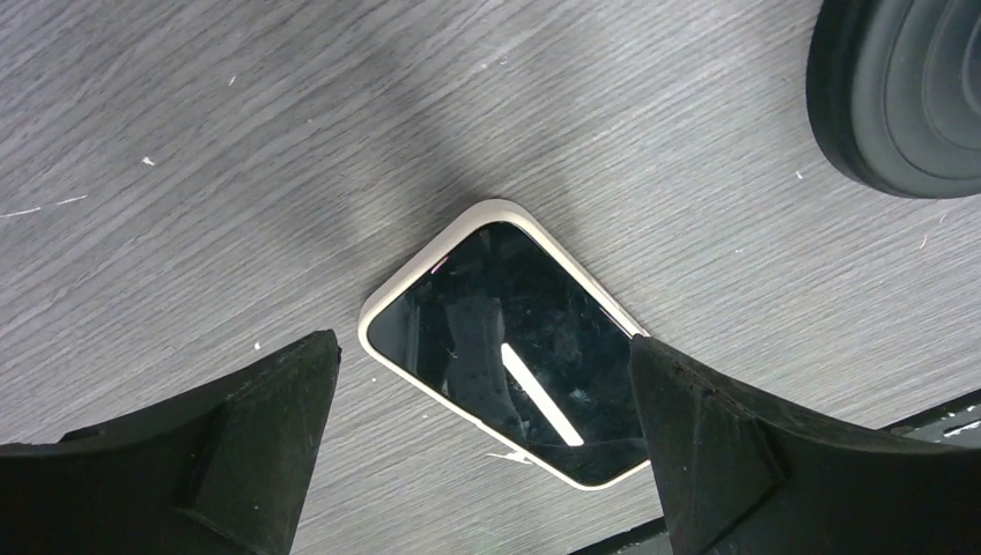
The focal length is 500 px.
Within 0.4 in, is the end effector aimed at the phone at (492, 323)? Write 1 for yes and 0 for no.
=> 0
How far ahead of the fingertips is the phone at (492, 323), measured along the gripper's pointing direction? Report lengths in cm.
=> 2.1
